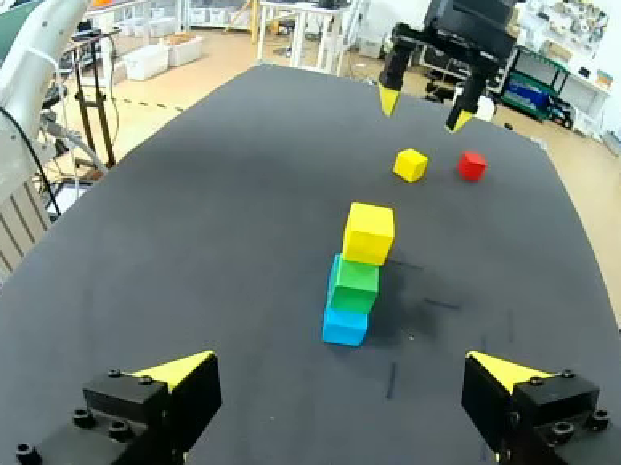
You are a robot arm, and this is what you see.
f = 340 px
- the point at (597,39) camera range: 231 cm.
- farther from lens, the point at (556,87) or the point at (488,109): The point at (556,87).
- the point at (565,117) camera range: 274 cm.
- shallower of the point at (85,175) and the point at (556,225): The point at (556,225).
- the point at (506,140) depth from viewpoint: 58 cm.
